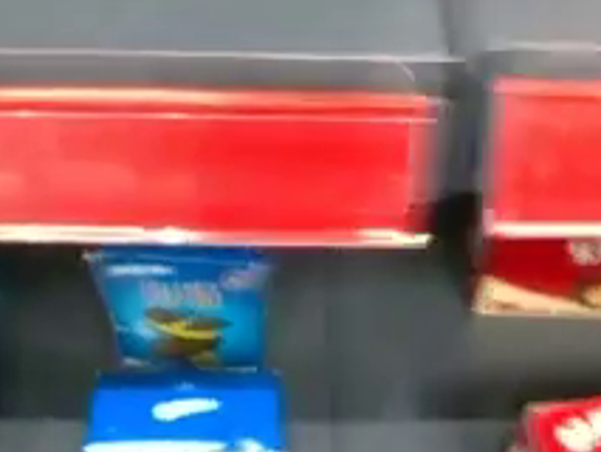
depth check: the spot at pixel 373,187 vs the spot at pixel 275,379, which is farther
=> The spot at pixel 275,379
Depth estimate for the spot at pixel 190,419, please.
=> 0.490 m
Is the spot at pixel 221,442 less than 0.7 m away from where the picture was taken? True or false?
=> True
Report the depth value at the spot at pixel 119,337.
=> 0.606 m
Work out how far the spot at pixel 83,173 is from the camera's viewpoint.
=> 0.234 m
Say the depth of the spot at pixel 252,80.
=> 0.227 m
